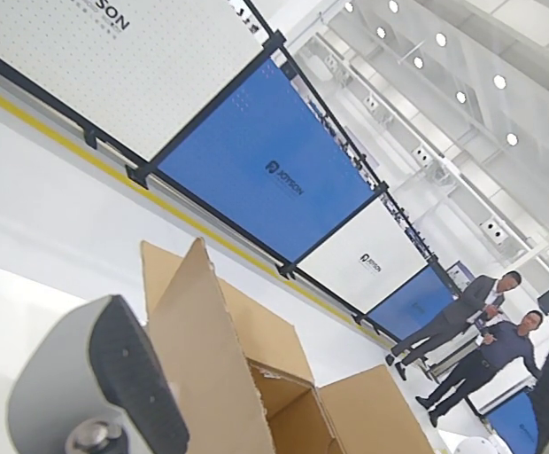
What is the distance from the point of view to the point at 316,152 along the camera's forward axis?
10.386 ft

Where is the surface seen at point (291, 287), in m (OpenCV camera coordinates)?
(0.154, 0.537, 3.788)

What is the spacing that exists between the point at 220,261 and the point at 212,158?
2.177 ft

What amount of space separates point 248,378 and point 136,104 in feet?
8.288

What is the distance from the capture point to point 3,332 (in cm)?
50.3

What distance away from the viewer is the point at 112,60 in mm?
2412

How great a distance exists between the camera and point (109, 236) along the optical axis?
2114mm

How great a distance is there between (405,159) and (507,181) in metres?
2.140

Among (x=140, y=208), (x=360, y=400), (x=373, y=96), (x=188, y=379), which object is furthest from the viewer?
(x=373, y=96)

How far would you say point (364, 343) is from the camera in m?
4.429

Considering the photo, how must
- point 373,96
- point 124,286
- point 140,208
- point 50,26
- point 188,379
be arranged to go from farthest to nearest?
point 373,96
point 140,208
point 50,26
point 124,286
point 188,379

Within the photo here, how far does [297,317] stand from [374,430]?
280.7 cm

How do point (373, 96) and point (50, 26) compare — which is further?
point (373, 96)

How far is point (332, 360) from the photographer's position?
10.821 ft

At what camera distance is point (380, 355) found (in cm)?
462.6

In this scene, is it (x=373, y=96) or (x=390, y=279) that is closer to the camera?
(x=390, y=279)

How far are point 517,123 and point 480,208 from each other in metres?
1.724

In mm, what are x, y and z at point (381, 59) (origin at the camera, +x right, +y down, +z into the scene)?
(2032, -3157, 8454)

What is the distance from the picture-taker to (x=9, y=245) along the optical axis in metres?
1.582

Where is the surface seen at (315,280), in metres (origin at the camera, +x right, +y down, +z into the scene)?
(0.398, 0.512, 4.094)

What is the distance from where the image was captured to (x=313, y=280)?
408.6cm

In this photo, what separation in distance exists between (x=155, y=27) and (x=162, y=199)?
0.984 meters

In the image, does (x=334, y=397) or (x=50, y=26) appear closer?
(x=334, y=397)
